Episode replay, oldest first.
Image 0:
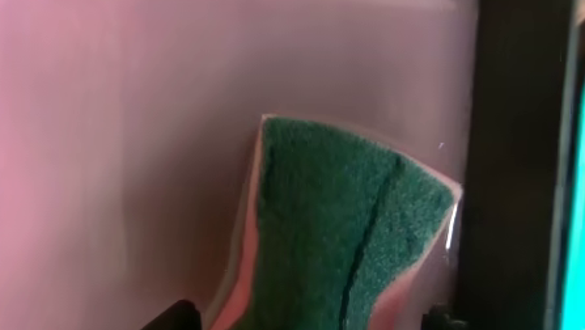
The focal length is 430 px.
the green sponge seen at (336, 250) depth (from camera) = 0.090 meters
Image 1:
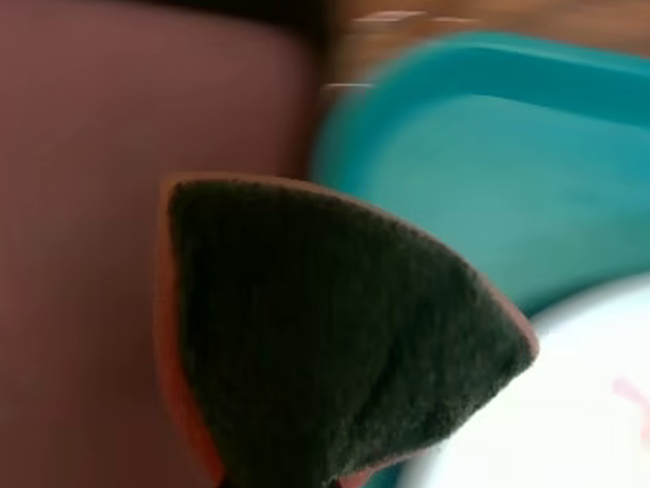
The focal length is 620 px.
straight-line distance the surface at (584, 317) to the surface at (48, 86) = 0.187 meters
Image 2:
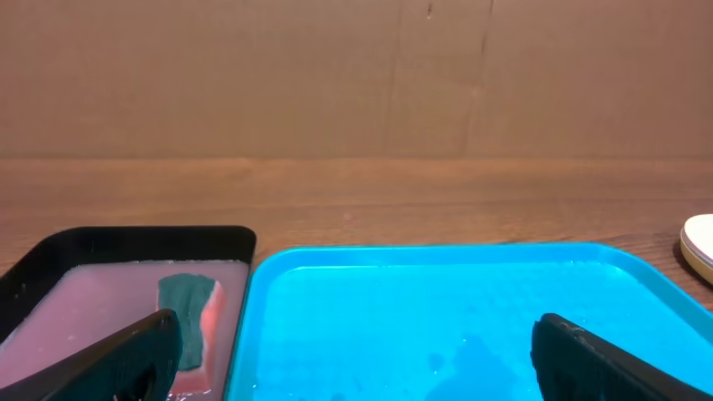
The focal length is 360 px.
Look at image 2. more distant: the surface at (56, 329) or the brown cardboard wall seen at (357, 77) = The brown cardboard wall seen at (357, 77)
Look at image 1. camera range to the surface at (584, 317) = 0.197 meters
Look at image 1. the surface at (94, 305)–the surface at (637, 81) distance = 0.183 meters
